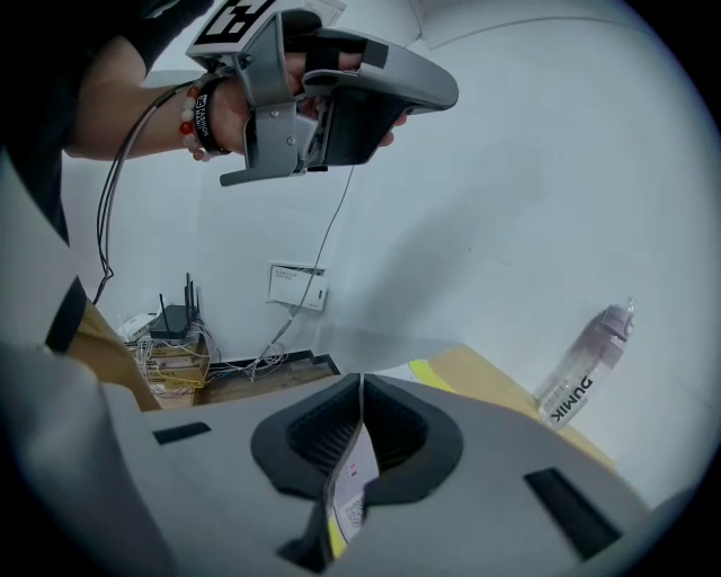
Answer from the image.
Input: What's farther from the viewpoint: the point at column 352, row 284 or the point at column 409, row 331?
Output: The point at column 352, row 284
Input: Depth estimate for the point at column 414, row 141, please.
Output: 59.9 cm
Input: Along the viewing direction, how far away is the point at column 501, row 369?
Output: 35.6 cm
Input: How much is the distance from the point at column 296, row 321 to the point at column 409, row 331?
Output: 65.3 cm
